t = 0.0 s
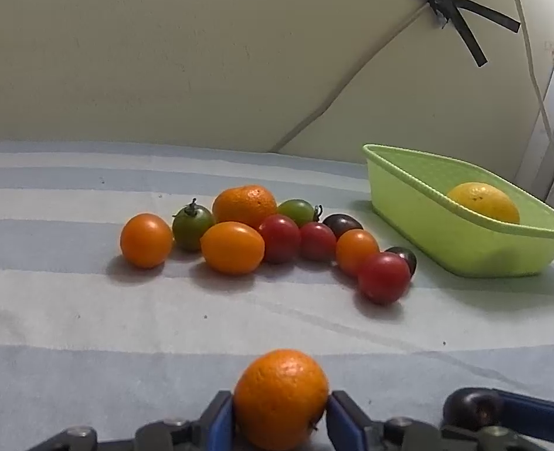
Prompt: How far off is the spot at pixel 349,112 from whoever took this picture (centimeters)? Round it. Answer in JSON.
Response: {"answer_cm": 57}

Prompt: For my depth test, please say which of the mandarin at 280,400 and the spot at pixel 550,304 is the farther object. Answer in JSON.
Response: {"answer": "spot at pixel 550,304"}

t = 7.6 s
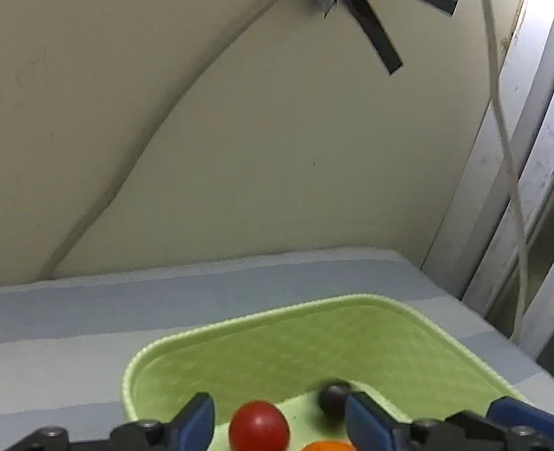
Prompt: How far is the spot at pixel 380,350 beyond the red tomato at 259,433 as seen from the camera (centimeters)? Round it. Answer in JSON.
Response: {"answer_cm": 7}

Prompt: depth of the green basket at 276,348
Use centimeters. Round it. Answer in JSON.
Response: {"answer_cm": 22}

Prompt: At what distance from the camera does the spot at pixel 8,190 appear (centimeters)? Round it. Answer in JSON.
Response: {"answer_cm": 26}

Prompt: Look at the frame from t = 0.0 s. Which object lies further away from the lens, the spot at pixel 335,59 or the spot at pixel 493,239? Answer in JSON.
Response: {"answer": "spot at pixel 335,59"}

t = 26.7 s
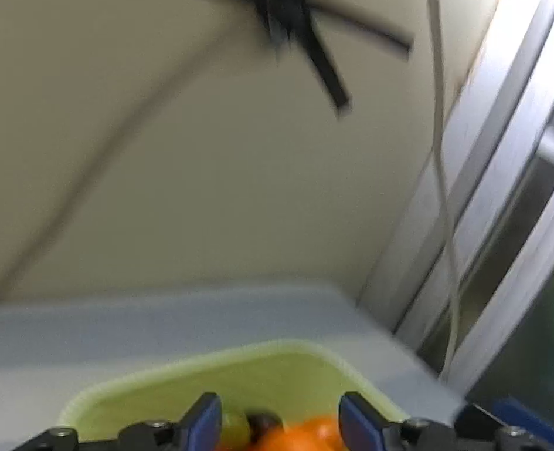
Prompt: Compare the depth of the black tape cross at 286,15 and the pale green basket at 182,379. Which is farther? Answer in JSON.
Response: {"answer": "black tape cross"}

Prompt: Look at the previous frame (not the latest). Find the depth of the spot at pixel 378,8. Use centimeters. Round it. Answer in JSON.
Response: {"answer_cm": 33}

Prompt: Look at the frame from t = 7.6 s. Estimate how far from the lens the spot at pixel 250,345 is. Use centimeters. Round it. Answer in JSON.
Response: {"answer_cm": 20}

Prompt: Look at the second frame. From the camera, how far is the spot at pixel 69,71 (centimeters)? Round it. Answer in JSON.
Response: {"answer_cm": 24}

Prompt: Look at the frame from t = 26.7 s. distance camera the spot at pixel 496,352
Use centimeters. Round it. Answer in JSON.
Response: {"answer_cm": 41}

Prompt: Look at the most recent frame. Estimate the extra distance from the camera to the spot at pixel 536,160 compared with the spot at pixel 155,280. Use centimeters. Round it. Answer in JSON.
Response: {"answer_cm": 7}

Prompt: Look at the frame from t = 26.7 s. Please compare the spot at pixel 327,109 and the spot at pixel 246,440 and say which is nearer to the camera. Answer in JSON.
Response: {"answer": "spot at pixel 246,440"}

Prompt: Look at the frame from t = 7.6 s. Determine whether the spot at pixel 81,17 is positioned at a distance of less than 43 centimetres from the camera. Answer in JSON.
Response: {"answer": true}

